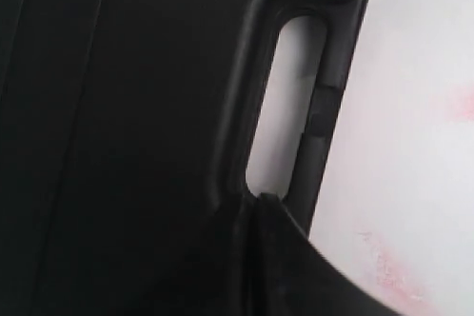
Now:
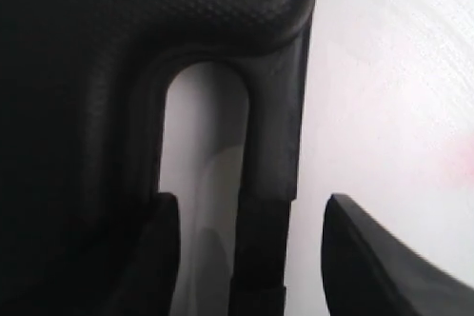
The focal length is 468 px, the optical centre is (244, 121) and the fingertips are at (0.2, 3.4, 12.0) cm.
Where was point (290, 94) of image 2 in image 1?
[351, 29]
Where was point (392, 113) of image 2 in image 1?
[418, 66]
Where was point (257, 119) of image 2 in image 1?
[328, 41]
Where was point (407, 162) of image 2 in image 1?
[423, 98]
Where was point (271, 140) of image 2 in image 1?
[334, 53]
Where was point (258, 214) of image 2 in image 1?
[321, 94]
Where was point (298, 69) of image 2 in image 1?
[358, 16]
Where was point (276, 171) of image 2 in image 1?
[336, 70]
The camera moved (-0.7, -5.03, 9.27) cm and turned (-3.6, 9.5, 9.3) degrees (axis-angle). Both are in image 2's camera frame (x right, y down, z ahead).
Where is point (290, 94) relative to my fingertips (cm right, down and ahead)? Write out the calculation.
Same point in image 1: (351, 29)
Lens distortion: small
Without the rotation = (351, 29) rotated by (3.6, -9.5, -9.3) degrees = (255, -9)
Shift in y = -9 - 94 = -103 px
Pixels from centre = -9 - 121 = -130 px
Depth = (focal length · move down - pixels from centre · move ahead) / shift = (468 · (-5.03) - (-130) · 9.27) / (-103) = (-2354.04 - (-1205.1)) / (-103) = -1148.94 / (-103) = 11.2 cm
Right of the camera = (x - centre x) · depth / focal length = (290 - 244) · 11.2 / 468 = 1.1 cm
Down from the camera = (y - centre y) · depth / focal length = (94 - 121) · 11.2 / 468 = -0.6 cm
From the fingertips = (right, down, depth) - fingertips = (1.1, -0.6, 11.2) - (0.2, 3.4, 12.0) = (0.9, -4.0, -0.8) cm
If I closed now, would that point be between the fingertips? no
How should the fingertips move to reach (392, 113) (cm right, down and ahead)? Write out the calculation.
Same point in image 1: (418, 66)
Lens distortion: small
Without the rotation = (418, 66) rotated by (3.6, -9.5, -9.3) degrees = (323, 19)
Shift in y = 19 - 113 = -94 px
Pixels from centre = 19 - 121 = -102 px
Depth = (focal length · move down - pixels from centre · move ahead) / shift = (468 · (-5.03) - (-102) · 9.27) / (-94) = (-2354.04 - (-945.54)) / (-94) = -1408.5 / (-94) = 15.0 cm
Right of the camera = (x - centre x) · depth / focal length = (392 - 244) · 15.0 / 468 = 4.7 cm
Down from the camera = (y - centre y) · depth / focal length = (113 - 121) · 15.0 / 468 = -0.3 cm
From the fingertips = (right, down, depth) - fingertips = (4.7, -0.3, 15.0) - (0.2, 3.4, 12.0) = (4.5, -3.7, 3.0) cm
If I closed now, would that point be between the fingertips? no
